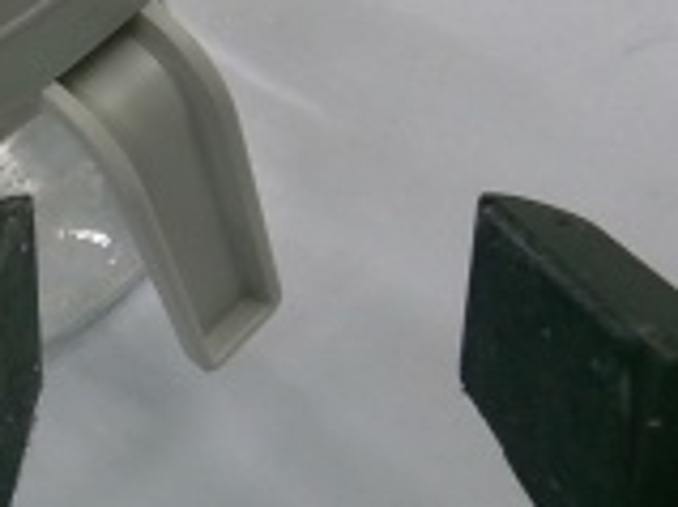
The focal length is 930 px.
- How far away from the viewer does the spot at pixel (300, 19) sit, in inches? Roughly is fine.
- 10 in.
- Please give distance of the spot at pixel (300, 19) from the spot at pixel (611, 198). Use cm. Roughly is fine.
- 9 cm.
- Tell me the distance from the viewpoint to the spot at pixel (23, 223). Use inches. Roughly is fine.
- 4 in.
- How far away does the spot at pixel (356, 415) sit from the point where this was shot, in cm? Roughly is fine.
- 19 cm.
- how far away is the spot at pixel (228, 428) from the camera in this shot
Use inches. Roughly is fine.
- 8 in.
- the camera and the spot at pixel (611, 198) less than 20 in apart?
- Yes.
